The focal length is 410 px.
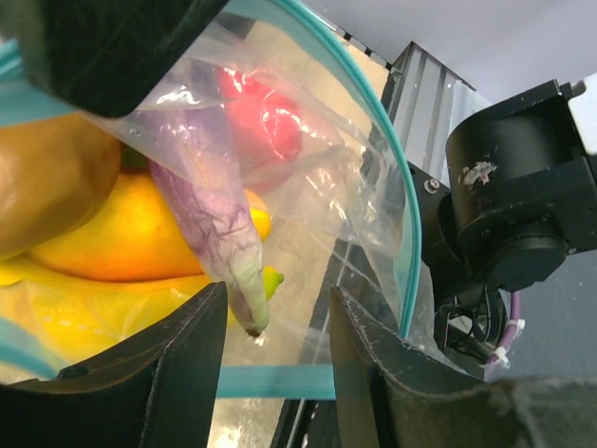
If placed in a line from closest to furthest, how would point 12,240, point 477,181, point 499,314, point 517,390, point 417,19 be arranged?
point 517,390 < point 12,240 < point 477,181 < point 499,314 < point 417,19

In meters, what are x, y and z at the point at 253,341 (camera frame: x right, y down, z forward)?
(-0.026, 0.068, 0.238)

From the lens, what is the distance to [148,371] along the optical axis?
0.074 meters

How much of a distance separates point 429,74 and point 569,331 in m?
0.305

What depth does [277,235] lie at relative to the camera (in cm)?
28.2

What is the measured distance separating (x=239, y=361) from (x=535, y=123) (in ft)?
0.657

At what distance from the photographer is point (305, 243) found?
0.289 meters

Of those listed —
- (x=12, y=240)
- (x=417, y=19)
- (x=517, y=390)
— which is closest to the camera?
(x=517, y=390)

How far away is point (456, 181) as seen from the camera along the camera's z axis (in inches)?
8.87

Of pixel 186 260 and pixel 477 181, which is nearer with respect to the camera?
pixel 186 260

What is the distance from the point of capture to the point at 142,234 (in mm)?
175

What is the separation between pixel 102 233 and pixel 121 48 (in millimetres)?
138

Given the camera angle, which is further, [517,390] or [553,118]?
[553,118]

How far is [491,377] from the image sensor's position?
301mm

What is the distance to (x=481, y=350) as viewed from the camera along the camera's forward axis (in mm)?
306

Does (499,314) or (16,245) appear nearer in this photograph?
(16,245)

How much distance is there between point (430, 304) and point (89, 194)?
0.729ft

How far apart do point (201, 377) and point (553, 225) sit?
0.584ft

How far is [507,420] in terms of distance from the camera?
0.033 metres

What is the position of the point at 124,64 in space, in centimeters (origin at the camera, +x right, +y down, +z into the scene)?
(-2.1, -1.9, 4.9)

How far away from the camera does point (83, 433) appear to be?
0.050 meters

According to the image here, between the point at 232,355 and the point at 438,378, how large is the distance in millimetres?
176

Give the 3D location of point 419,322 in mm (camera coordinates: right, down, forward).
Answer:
(84, 68, 284)
